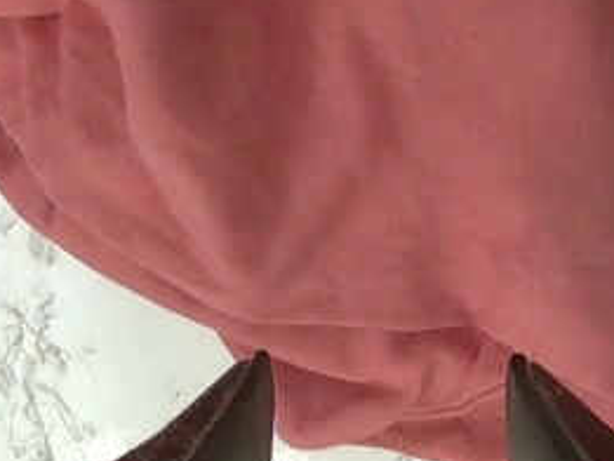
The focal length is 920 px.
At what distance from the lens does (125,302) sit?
30.0 cm

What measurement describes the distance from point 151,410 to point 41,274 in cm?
6.0

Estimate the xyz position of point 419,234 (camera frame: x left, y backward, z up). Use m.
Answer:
(-0.027, -0.214, -0.001)

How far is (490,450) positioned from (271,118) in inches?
4.00

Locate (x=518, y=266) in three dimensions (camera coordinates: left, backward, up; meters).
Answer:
(-0.045, -0.193, -0.008)

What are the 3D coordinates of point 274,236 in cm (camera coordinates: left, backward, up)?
(0.7, -21.6, -0.1)

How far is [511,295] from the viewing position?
201mm

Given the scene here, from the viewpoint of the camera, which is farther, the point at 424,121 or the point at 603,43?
the point at 424,121

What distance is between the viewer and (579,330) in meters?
0.189

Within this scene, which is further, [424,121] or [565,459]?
[424,121]

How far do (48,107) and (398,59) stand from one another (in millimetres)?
103

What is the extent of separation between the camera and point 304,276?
22.4 centimetres

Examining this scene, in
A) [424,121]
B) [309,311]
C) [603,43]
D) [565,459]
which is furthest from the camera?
[309,311]

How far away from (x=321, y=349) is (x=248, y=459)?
112 millimetres

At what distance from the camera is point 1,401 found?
35.8 centimetres

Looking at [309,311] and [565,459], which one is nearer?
[565,459]

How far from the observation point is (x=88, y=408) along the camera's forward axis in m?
0.329

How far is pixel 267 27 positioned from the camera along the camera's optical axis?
0.188 m

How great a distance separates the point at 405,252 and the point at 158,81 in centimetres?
7.1

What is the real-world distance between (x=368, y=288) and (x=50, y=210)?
3.73 inches

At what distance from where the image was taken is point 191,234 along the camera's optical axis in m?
0.218

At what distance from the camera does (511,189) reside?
0.605 ft

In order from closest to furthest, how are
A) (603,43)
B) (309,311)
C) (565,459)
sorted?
(565,459)
(603,43)
(309,311)
